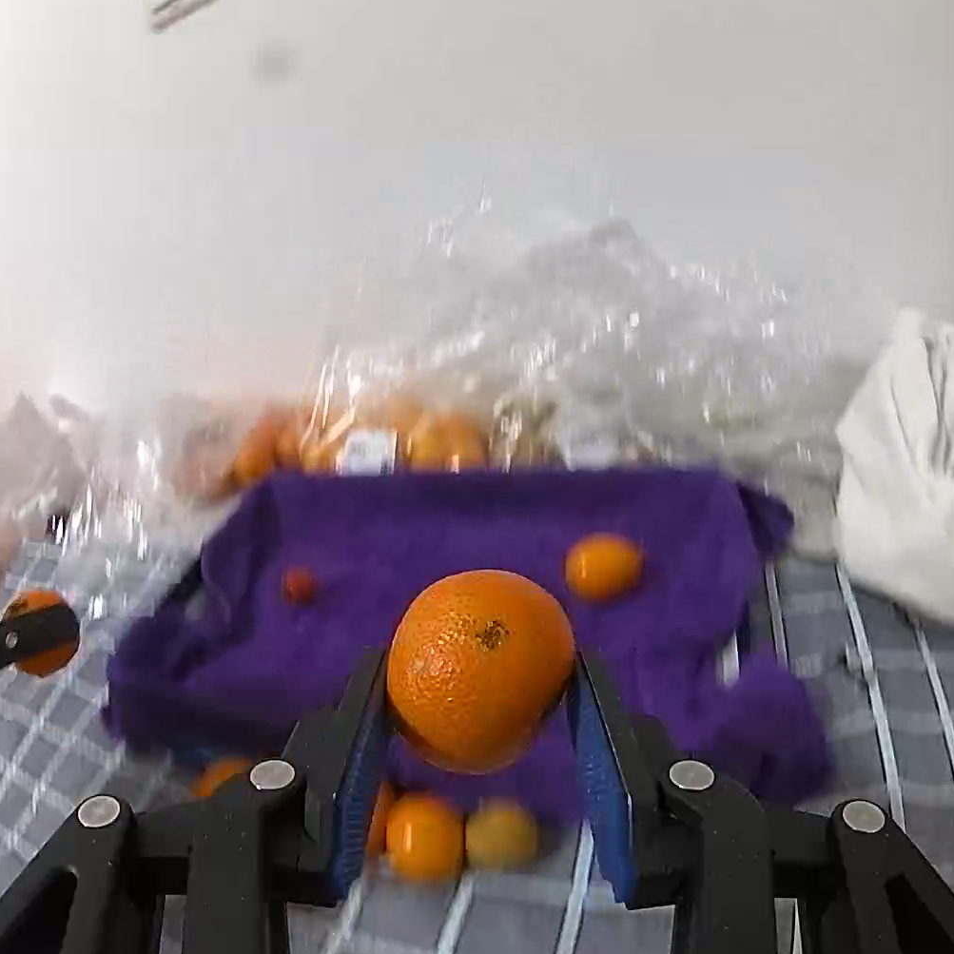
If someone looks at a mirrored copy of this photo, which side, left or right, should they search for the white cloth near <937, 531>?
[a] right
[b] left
b
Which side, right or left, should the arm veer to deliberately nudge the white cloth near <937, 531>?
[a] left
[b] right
b
